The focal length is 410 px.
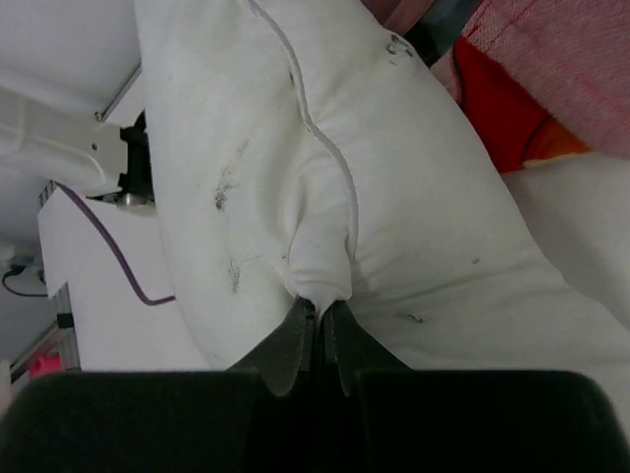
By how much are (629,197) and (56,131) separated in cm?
42.5

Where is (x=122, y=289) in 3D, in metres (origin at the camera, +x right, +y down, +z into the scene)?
(-0.315, 0.086, 0.674)

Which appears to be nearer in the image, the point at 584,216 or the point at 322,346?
the point at 322,346

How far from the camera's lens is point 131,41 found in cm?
75.2

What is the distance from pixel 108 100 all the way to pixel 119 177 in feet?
1.798

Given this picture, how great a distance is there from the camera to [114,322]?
680 mm

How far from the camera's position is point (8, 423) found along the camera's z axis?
3.3 cm

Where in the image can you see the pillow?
(320,266)

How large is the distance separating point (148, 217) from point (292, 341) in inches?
23.46

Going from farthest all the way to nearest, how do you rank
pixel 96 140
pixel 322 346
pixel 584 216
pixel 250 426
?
pixel 96 140, pixel 584 216, pixel 322 346, pixel 250 426

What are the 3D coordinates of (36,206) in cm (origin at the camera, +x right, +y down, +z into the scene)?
(-65.3, -7.0, 96.8)

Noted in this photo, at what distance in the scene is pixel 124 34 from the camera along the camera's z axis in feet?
2.423

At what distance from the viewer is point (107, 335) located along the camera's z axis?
2.268ft

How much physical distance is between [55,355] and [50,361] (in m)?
0.012

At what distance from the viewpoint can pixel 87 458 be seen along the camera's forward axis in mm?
30

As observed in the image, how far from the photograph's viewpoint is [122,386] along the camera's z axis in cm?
3.4

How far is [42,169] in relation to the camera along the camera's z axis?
343 mm
